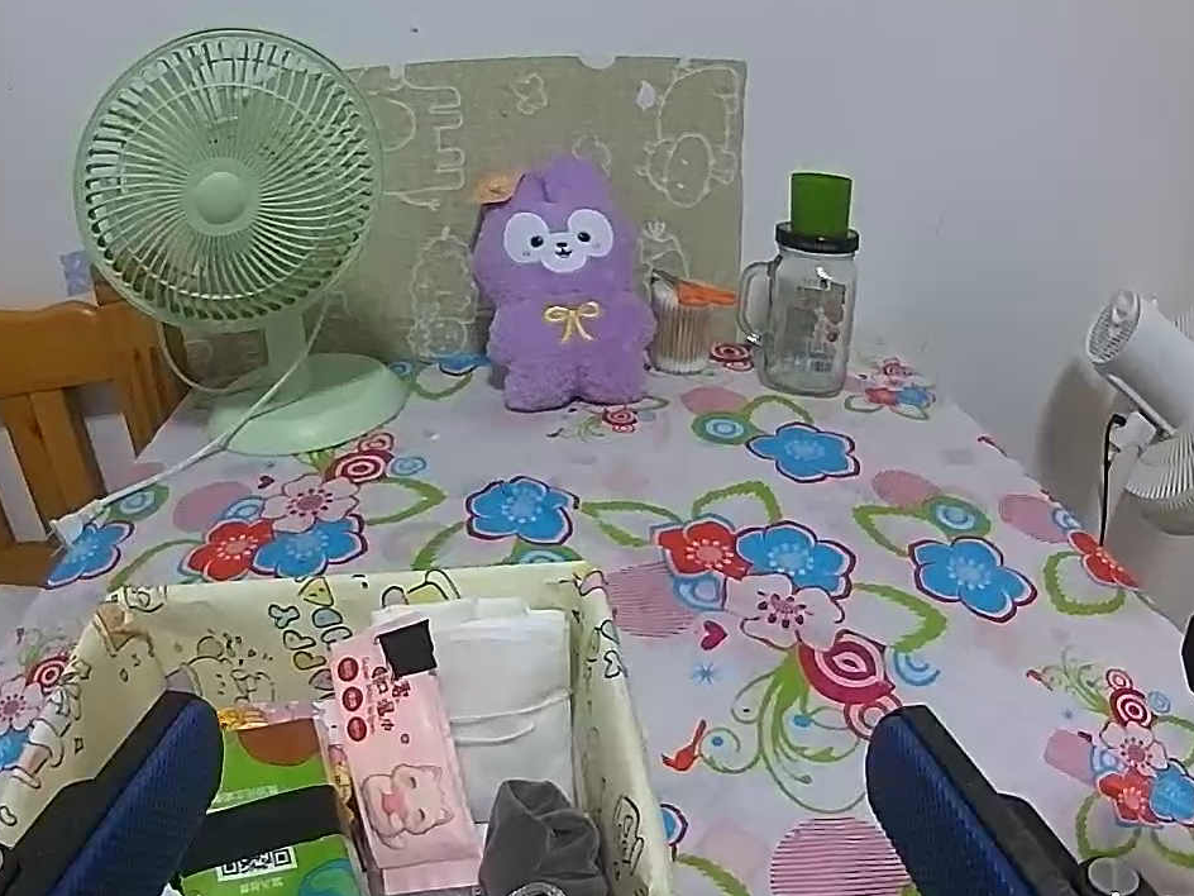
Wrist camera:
**If depth is the z coordinate along the optical axis, pointing away from the lens, is the depth of the purple plush toy lower than that of the pink packet @ [387, 714]?**
No

**If a grayscale depth render shows close things white and distant things black, which would be blacker, the pink packet @ [387, 714] or the purple plush toy?**
The purple plush toy

**If someone pokes the left side of the purple plush toy from the camera's perspective, does it slide farther or closer with respect to the green desk fan?**
Farther

**Suppose a caption reads 'the green desk fan appears on the right side of the purple plush toy'. Is the caption correct?**
No

**Suppose a drawer is sized exactly for the purple plush toy. Could the pink packet @ [387, 714] go in it?**
Yes

**If a lidar swept both from the same distance, which of the purple plush toy or the pink packet @ [387, 714] would it hit with fewer beams?**
The pink packet

